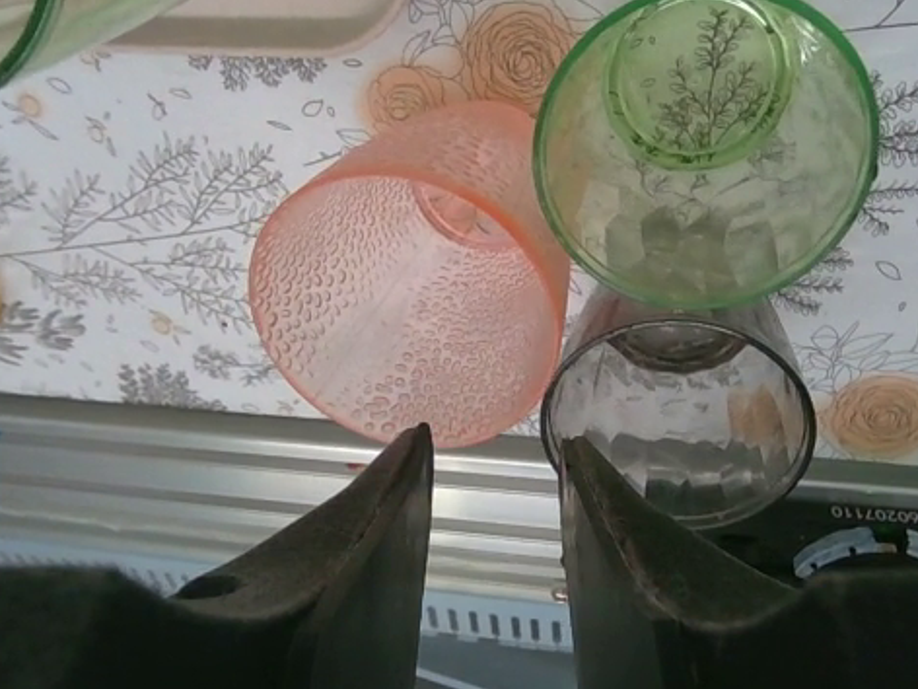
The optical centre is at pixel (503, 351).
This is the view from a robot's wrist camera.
Suppose the fingertips of the gripper sit at the origin. Along the camera axes, x right, y down, z forward, where is the pink-rimmed tumbler, in centimeters? -> (-2.8, -4.5, 10.1)
